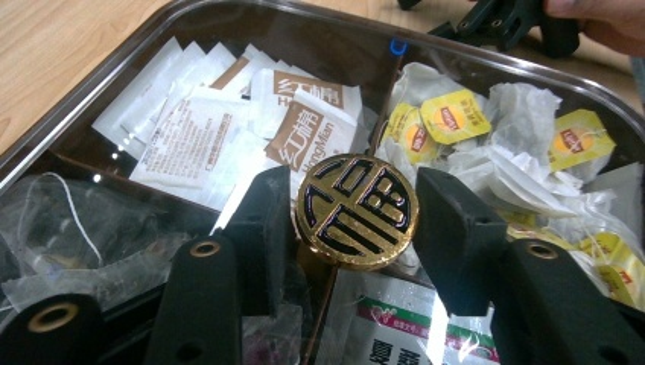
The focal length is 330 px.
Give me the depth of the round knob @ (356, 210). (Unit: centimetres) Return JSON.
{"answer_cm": 8.9}
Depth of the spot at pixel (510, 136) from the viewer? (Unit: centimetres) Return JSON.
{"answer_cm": 15.8}
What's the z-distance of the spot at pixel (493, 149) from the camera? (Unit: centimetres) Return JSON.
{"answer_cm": 15.3}
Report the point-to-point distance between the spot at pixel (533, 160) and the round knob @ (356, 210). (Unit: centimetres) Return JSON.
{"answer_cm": 11.1}
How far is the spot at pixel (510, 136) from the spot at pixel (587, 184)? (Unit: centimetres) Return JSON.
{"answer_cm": 5.0}
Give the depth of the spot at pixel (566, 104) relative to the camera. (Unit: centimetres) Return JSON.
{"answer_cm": 16.3}
